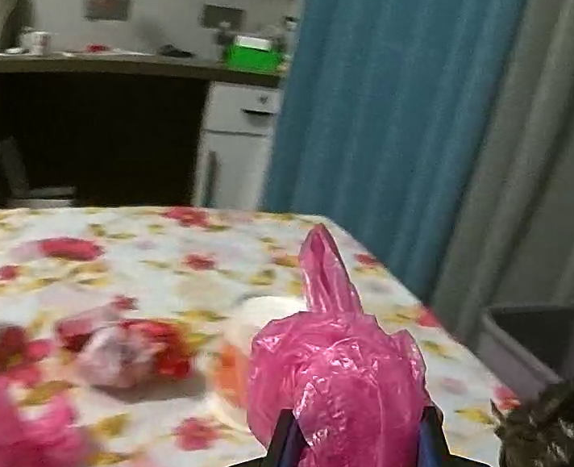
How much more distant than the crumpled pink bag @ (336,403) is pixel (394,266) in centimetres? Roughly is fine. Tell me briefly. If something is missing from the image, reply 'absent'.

Approximately 72 centimetres.

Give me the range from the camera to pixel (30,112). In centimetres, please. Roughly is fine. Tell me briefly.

Roughly 147 centimetres from the viewpoint.

